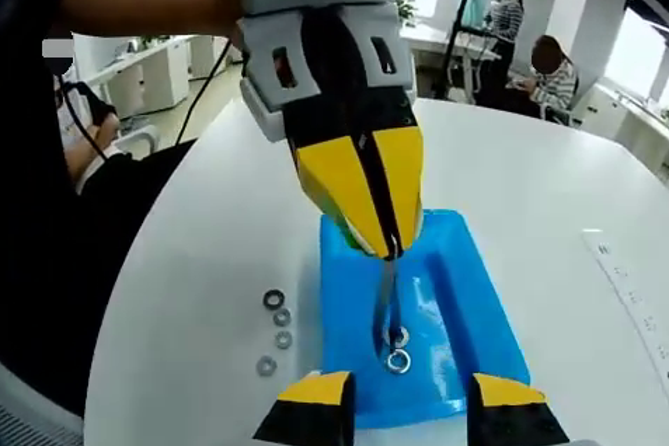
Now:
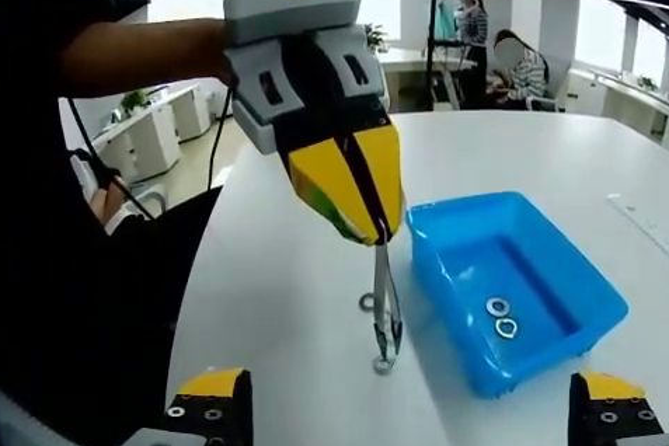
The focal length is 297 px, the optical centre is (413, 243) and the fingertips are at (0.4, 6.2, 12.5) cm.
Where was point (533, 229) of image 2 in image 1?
[462, 257]
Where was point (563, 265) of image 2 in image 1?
[480, 308]
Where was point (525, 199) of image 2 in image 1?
[463, 223]
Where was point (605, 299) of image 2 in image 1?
[508, 353]
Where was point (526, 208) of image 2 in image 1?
[461, 233]
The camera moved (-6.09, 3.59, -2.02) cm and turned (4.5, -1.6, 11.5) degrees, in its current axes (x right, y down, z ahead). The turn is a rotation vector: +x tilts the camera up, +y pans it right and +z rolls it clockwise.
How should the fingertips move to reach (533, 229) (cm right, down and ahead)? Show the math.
Same point in image 1: (462, 257)
Lens distortion: too large to triangulate
Depth by eye ~ 26.5 cm
Right of the camera ~ 11.4 cm
Down from the camera ~ -1.3 cm
From the fingertips = (right, down, depth) - fingertips = (11.4, -1.3, 26.5) - (0.4, 6.2, 12.5) = (11.0, -7.5, 14.0) cm
Between the fingers? no
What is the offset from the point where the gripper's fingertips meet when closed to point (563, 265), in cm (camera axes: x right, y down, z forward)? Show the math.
Same point in image 1: (480, 308)
Lens distortion: too large to triangulate
Depth by eye ~ 23.1 cm
Right of the camera ~ 12.8 cm
Down from the camera ~ 1.9 cm
From the fingertips = (right, down, depth) - fingertips = (12.8, 1.9, 23.1) - (0.4, 6.2, 12.5) = (12.4, -4.3, 10.6) cm
Between the fingers? no
